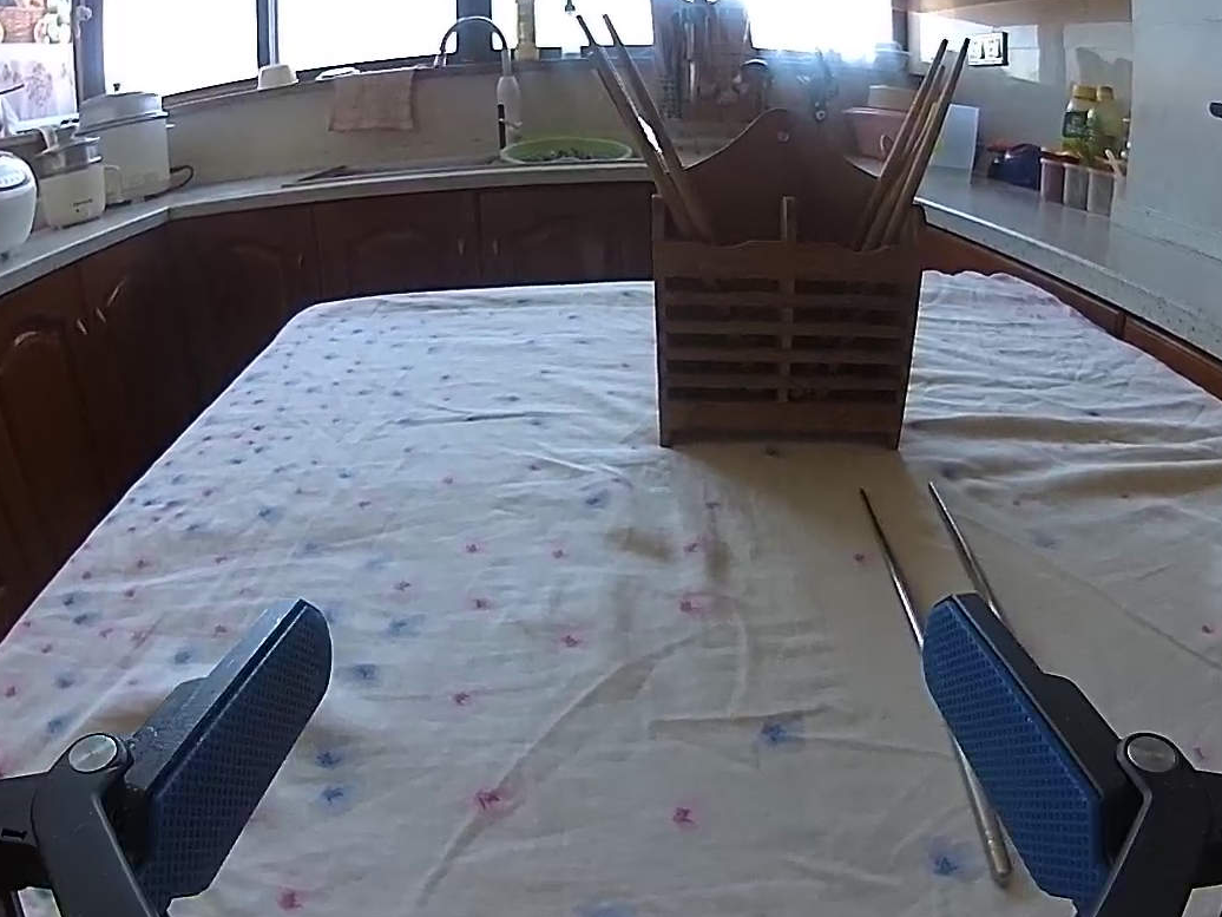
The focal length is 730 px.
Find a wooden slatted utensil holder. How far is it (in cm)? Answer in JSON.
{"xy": [782, 334], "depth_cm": 38.3}
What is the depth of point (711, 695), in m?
0.234
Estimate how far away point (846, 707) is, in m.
0.224
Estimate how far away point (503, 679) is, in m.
0.241
